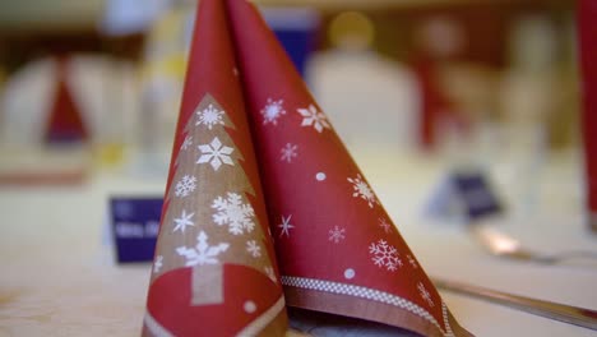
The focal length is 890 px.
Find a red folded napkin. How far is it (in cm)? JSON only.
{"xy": [64, 111], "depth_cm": 170.2}
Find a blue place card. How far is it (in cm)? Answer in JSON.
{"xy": [464, 197], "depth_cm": 100.2}
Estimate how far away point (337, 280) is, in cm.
70.8
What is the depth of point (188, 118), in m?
0.726
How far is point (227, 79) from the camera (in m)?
0.734
